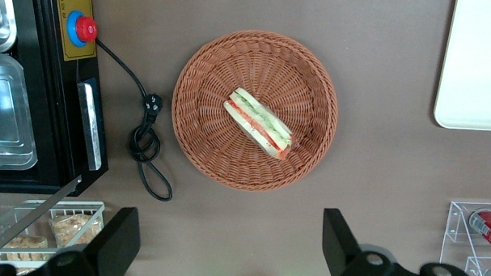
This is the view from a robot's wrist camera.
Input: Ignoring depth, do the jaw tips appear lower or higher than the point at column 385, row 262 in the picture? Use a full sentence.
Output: In the picture, the jaw tips appear higher than the point at column 385, row 262.
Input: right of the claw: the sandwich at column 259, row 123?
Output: Yes.
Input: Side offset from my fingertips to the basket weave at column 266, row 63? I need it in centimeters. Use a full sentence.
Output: The left/right gap between the gripper fingers and the basket weave at column 266, row 63 measures 3.2 centimeters right.
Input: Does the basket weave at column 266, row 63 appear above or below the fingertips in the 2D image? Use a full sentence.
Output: The basket weave at column 266, row 63 appears above the fingertips in the 2D image.
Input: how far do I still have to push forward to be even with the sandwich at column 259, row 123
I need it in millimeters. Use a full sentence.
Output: The sandwich at column 259, row 123 lies ahead of the gripper tips, along the gripper axis, by 354 millimeters.
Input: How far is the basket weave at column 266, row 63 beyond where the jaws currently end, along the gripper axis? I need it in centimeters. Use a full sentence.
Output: The approach-axis offset between the TCP and the basket weave at column 266, row 63 is 42.5 centimeters.
